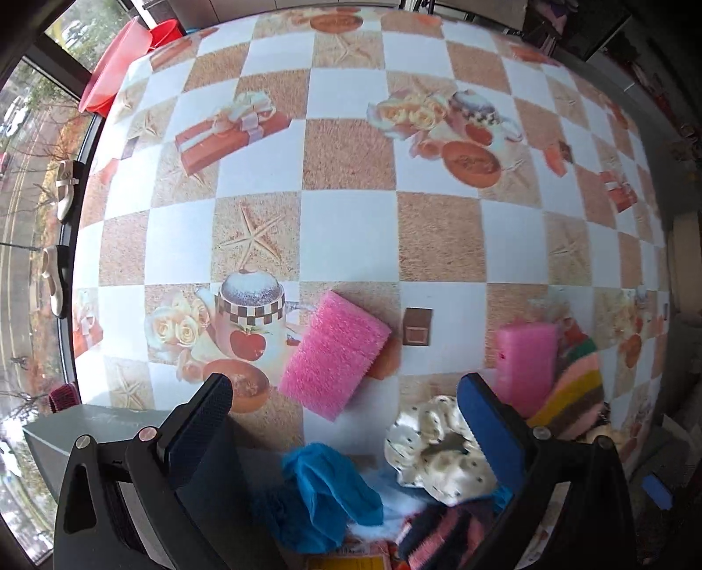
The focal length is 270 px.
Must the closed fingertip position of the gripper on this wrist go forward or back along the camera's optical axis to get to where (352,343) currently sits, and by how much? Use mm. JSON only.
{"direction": "forward", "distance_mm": 24}

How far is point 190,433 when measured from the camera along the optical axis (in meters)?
0.071

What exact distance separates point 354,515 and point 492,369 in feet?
0.456

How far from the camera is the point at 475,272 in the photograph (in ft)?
0.572

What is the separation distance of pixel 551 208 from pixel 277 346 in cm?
25.1

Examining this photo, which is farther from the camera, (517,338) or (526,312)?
(526,312)

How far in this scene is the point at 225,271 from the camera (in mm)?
174

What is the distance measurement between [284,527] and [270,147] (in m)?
0.285

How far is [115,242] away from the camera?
0.172 meters

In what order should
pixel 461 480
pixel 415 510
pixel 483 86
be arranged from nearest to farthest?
pixel 461 480
pixel 415 510
pixel 483 86

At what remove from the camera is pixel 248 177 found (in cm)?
17.3

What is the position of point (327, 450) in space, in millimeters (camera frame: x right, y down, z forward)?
(-10, 91, 144)

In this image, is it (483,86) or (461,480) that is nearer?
(461,480)

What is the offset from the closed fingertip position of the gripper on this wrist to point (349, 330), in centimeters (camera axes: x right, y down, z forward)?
(0.3, -1.7, 2.4)

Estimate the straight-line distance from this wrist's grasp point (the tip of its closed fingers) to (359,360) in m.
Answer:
0.027

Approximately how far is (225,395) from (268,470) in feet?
0.388

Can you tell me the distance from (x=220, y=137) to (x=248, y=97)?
1.75 inches

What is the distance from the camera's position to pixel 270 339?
175 millimetres

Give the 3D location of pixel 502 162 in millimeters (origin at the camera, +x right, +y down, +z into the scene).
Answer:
(130, -112, 173)

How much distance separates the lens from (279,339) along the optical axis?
17.5 centimetres

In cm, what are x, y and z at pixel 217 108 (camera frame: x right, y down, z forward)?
(-11.0, -16.6, 17.1)

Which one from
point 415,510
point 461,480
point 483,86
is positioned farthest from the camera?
point 483,86

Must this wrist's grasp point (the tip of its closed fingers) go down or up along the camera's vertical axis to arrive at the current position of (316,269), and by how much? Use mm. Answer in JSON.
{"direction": "up", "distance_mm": 54}

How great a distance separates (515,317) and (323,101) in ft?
0.739

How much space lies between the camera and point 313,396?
0.155 m

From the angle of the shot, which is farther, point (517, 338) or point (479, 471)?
point (517, 338)

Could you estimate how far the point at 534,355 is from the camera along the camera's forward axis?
15.3 centimetres
